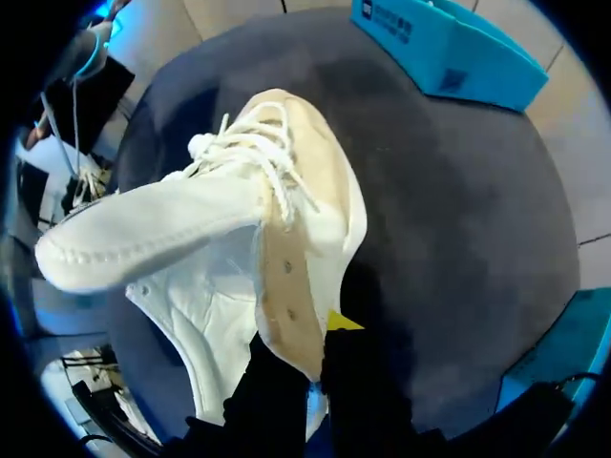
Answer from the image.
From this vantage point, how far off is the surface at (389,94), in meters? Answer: 0.215 meters
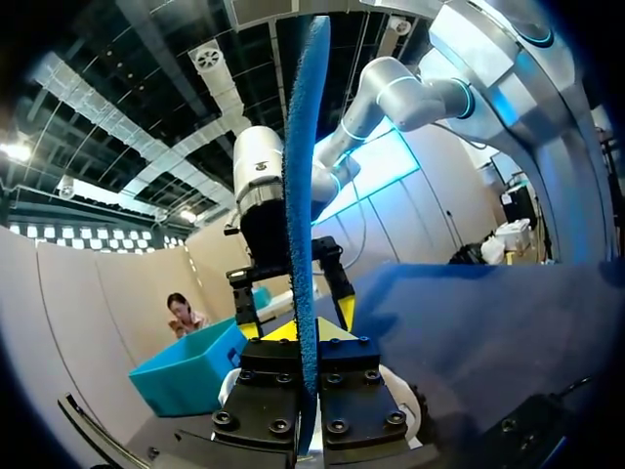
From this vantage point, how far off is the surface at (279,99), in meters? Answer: 4.729 meters
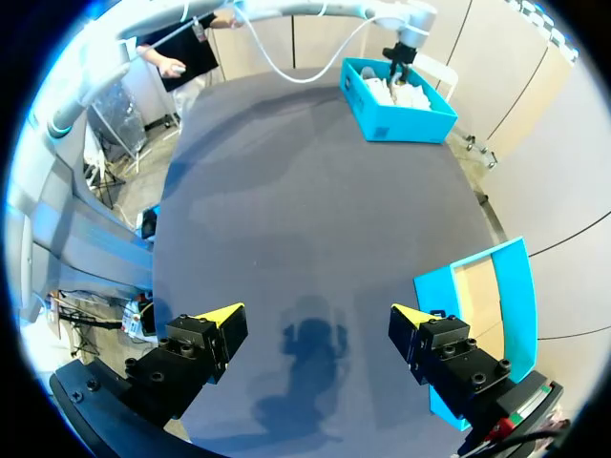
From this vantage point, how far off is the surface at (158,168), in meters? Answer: 1.444 meters
